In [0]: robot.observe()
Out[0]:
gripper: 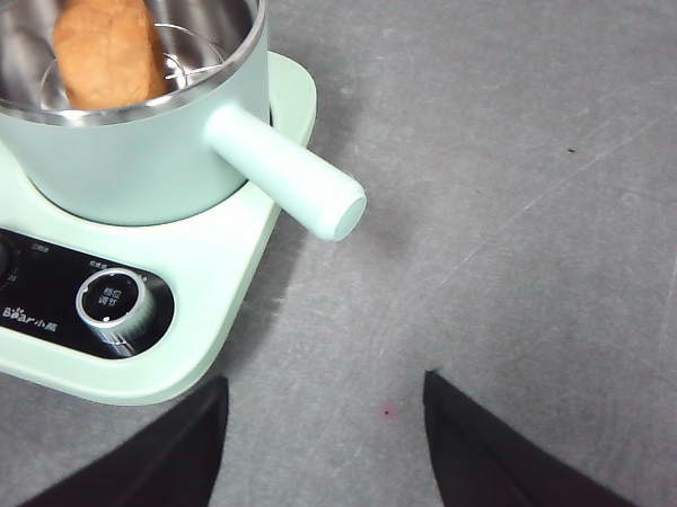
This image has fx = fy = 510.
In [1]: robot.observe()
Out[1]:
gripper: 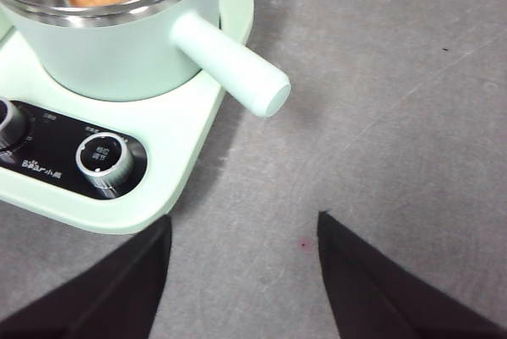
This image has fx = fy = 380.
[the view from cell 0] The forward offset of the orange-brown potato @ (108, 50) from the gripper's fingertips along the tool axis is 16.2 cm.
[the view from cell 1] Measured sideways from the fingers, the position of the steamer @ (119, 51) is 8.2 cm to the left.
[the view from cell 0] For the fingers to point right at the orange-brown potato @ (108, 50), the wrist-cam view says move up.
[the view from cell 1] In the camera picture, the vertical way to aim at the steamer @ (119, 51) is up.
